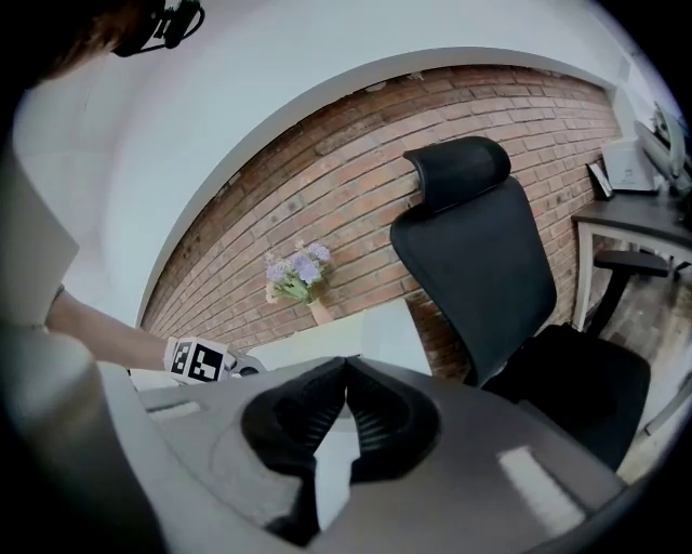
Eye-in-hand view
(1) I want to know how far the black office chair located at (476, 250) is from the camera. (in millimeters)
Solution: I'd say 331 millimeters.
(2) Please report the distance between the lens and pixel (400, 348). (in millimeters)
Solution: Depth: 351 millimeters.
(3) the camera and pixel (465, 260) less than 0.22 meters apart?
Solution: no
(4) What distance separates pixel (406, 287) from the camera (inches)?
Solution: Pixel (406, 287) sits about 21.5 inches away.
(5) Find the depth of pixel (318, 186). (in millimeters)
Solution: That's 497 millimeters.
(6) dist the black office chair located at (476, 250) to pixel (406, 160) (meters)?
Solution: That's roughly 0.337 meters.
